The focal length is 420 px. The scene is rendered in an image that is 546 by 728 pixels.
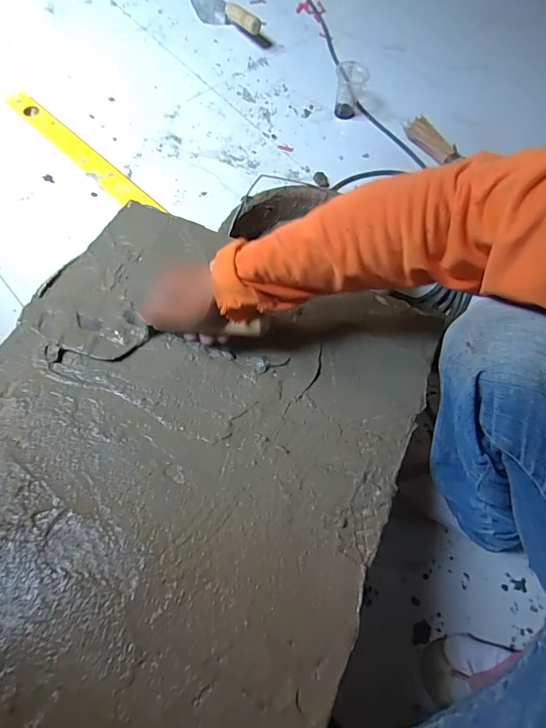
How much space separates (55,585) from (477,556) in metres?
0.575

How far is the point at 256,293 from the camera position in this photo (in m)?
0.401

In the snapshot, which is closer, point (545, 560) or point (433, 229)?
point (433, 229)

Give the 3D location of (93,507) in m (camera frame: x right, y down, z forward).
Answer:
(-0.181, 0.143, 0.433)

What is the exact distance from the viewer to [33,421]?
47.0 cm

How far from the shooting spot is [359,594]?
408mm

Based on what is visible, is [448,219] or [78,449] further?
[78,449]

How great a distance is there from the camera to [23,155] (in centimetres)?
85.8

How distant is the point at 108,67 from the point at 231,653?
121.8 centimetres

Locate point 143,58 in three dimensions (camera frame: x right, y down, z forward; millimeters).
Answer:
(-327, -775, 1035)

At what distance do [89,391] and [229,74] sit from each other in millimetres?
922

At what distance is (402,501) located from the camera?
62.6 cm

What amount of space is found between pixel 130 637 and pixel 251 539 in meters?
0.133

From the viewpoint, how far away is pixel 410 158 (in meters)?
0.931

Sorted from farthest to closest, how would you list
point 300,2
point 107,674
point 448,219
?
point 300,2
point 107,674
point 448,219

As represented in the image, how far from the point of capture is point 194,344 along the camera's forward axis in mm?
516

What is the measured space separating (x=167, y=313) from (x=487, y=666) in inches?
23.72

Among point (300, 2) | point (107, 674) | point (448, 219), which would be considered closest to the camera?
point (448, 219)

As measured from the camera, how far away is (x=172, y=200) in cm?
84.7

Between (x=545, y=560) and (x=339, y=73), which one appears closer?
(x=545, y=560)

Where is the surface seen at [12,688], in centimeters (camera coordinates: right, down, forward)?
(-22.0, 27.2, 36.7)

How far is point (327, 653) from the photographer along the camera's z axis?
1.269ft

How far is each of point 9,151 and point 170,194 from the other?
35.8 centimetres
